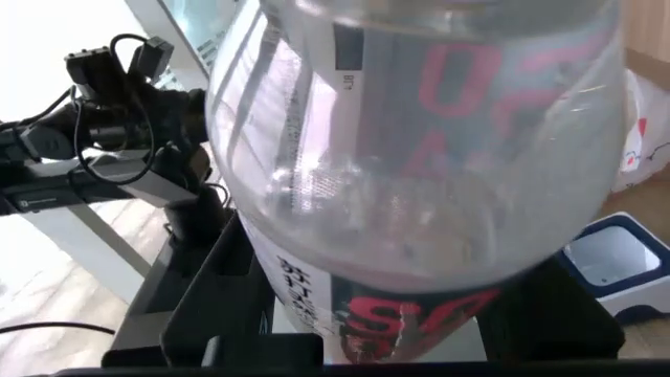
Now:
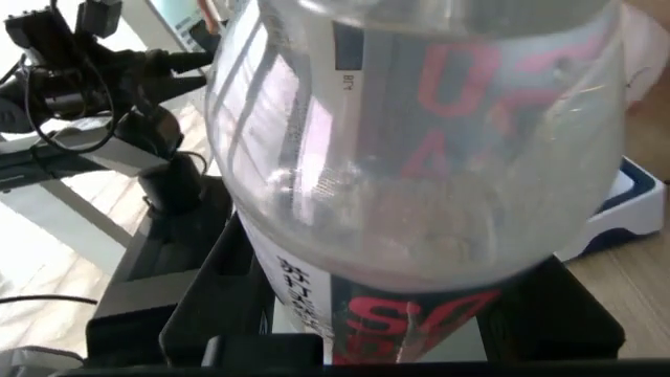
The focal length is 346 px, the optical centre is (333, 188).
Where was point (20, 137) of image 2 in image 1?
[58, 162]
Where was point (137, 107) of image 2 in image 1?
[174, 142]
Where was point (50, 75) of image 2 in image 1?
[98, 109]
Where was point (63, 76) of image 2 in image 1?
[110, 111]
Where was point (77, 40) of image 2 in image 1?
[129, 79]
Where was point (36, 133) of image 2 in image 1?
[76, 160]
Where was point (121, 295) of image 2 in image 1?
[139, 328]
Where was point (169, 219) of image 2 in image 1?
[189, 250]
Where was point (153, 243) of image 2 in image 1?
[173, 274]
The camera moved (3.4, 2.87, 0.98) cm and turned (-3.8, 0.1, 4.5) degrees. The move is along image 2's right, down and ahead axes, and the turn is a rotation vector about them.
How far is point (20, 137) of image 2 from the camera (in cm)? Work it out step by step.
In image 1: (58, 162)
Lens distortion: small
Corrected for the turn = (58, 162) rotated by (3.8, -0.1, -4.5) degrees = (53, 161)
Parallax in x = 53 - 20 = 33 px
Pixels from centre = 53 - 333 = -280 px
Depth = (focal length * move right - pixels from centre * move ahead) / parallax = (346 * 3.4 - (-280) * 0.98) / 33 = (1176.4 - (-274.4)) / 33 = 1450.8 / 33 = 44.0 cm
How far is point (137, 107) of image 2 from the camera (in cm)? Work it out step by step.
In image 1: (174, 142)
Lens distortion: small
Corrected for the turn = (174, 142) rotated by (3.8, -0.1, -4.5) degrees = (168, 131)
Parallax in x = 168 - 137 = 31 px
Pixels from centre = 168 - 333 = -165 px
Depth = (focal length * move right - pixels from centre * move ahead) / parallax = (346 * 3.4 - (-165) * 0.98) / 31 = (1176.4 - (-161.7)) / 31 = 1338.1 / 31 = 43.2 cm
